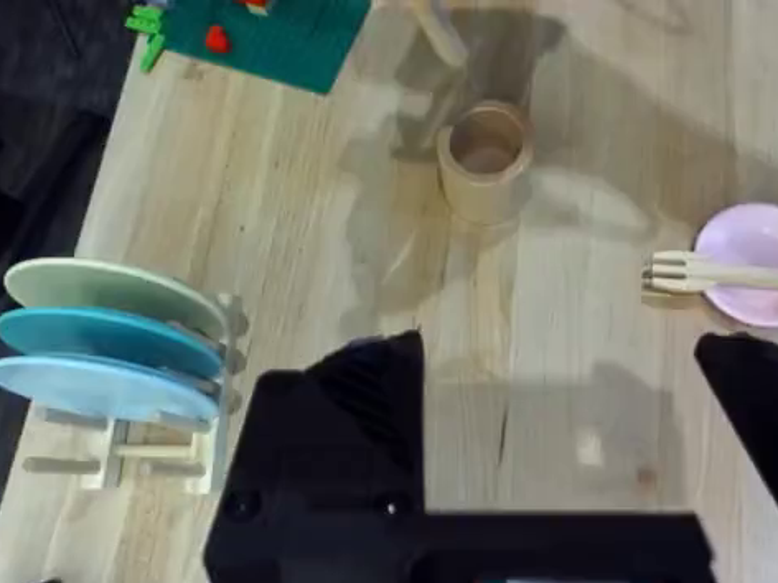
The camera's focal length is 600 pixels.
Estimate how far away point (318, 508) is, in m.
0.105
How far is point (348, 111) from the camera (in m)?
0.440
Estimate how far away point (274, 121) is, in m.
0.445
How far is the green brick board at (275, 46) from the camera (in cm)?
48.2
